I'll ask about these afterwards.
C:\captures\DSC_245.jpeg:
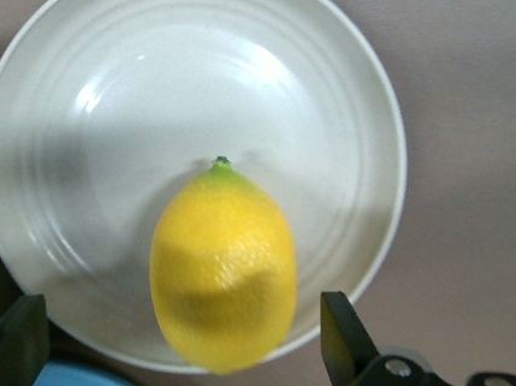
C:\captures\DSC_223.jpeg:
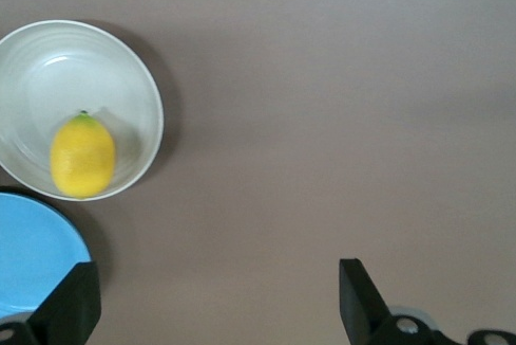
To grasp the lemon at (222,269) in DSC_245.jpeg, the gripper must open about 7 cm.
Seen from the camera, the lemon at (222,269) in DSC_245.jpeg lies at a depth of 17 cm.
